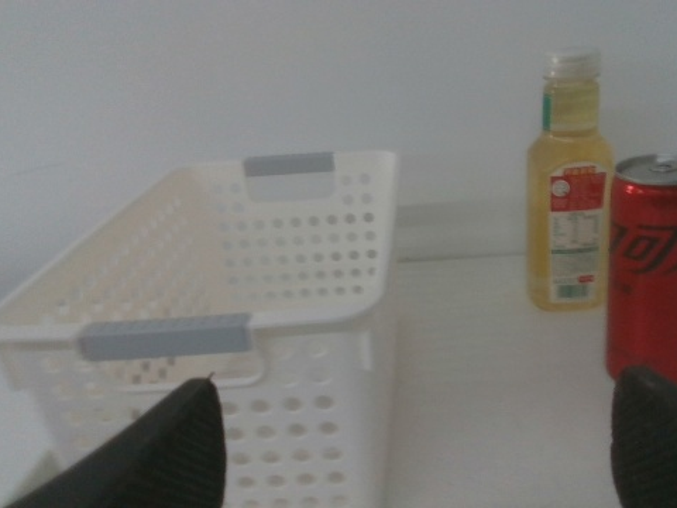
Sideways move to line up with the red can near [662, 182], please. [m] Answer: right by 0.142 m
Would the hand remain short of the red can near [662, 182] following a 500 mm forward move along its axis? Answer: no
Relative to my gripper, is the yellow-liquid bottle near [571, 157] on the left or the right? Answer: right
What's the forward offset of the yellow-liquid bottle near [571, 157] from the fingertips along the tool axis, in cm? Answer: 36.4 cm
